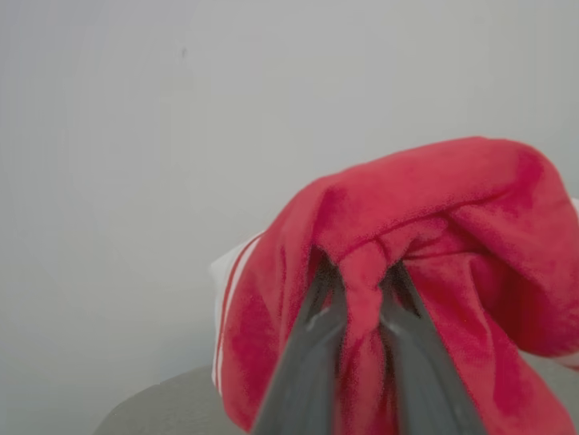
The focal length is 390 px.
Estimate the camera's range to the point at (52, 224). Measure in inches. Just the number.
22.0
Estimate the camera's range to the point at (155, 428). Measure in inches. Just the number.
19.0
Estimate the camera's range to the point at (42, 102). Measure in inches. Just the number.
18.5
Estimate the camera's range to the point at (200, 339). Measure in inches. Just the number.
27.4
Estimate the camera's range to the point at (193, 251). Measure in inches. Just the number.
23.2
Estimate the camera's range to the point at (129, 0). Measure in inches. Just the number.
16.4
